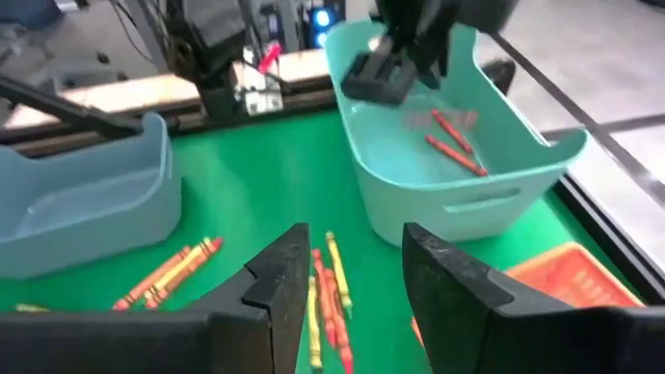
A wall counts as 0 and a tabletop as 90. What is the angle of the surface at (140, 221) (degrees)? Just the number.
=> 7
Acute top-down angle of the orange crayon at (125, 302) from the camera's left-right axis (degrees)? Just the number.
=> 49
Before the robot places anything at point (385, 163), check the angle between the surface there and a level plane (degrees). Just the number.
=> 0
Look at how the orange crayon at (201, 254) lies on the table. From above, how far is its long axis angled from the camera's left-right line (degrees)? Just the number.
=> 51
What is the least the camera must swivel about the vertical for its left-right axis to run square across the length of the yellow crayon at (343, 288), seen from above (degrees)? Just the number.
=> 7
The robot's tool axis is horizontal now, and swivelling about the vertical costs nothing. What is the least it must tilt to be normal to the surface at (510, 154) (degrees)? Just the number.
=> 5
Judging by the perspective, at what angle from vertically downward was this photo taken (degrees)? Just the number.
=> 40
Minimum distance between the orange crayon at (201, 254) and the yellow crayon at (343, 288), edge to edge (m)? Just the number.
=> 0.112
